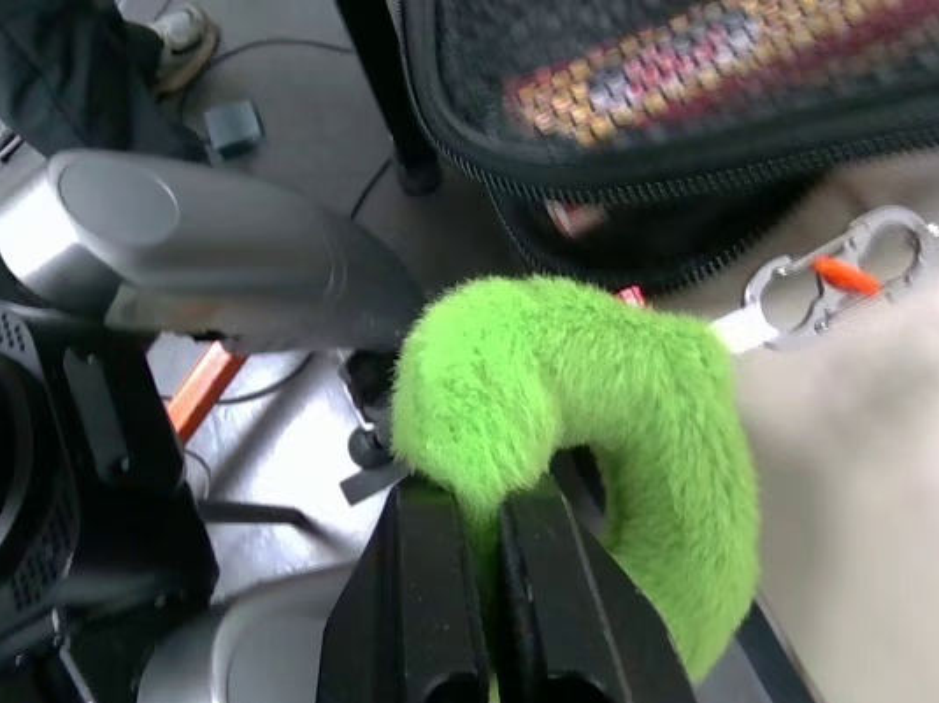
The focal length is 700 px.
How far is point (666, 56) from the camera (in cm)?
17.8
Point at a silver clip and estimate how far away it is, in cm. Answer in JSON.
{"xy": [846, 263], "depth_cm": 15.7}
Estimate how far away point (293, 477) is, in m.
1.194
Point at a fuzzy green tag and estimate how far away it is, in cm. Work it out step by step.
Location: (616, 402)
Edge pixels: (403, 346), (759, 533)
Size in pixels = √((759 - 403)² + (533 - 346)²) = 402 px
True size ≈ 5.9 cm
Distance from the camera = focal length · true size / size in pixels = 700 · 5.9 / 402 = 10.3 cm
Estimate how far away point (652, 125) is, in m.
0.167
